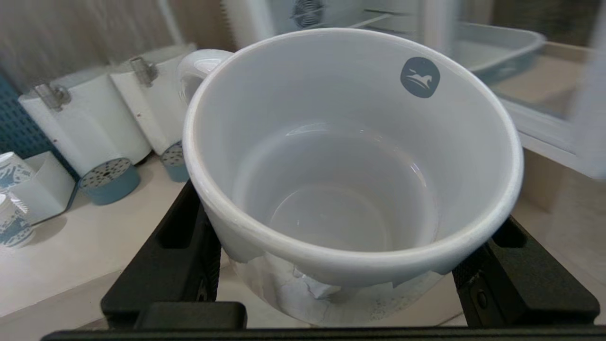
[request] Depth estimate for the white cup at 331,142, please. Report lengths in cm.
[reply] Approx. 13.8cm
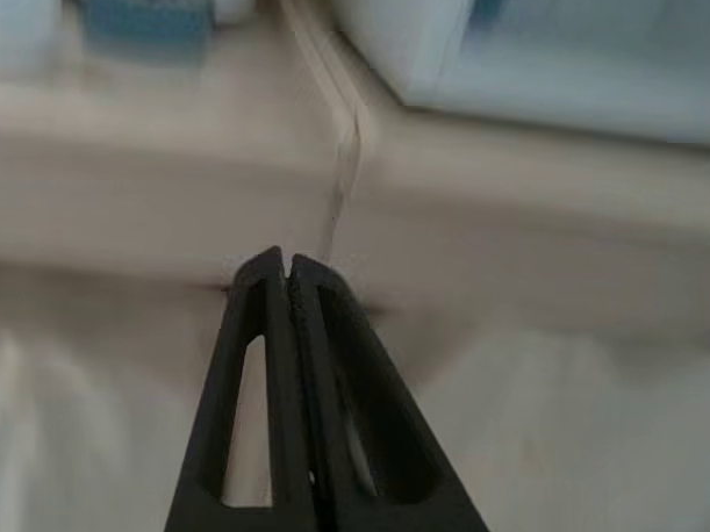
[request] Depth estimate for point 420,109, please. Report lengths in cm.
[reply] Approx. 69.0cm
